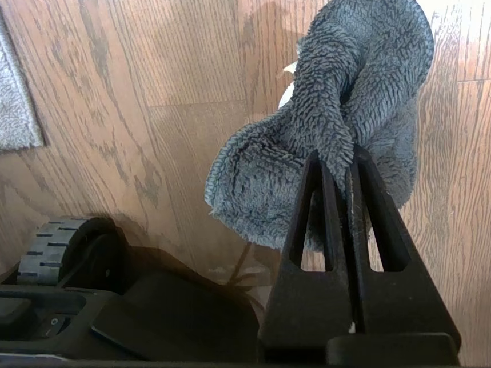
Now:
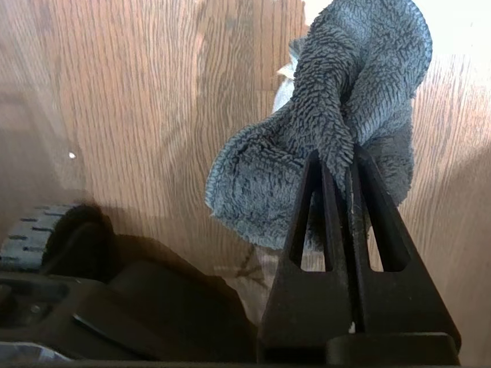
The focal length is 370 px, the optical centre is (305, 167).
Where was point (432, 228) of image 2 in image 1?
out of view
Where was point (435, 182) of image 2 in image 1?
out of view
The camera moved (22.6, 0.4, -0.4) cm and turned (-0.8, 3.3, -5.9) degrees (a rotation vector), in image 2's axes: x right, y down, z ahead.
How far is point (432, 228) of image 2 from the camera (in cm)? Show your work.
Match in image 1: out of view, so can't triangulate
Depth ≈ 53.7 cm
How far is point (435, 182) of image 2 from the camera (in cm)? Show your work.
Match in image 1: out of view, so can't triangulate
Depth ≈ 50.6 cm
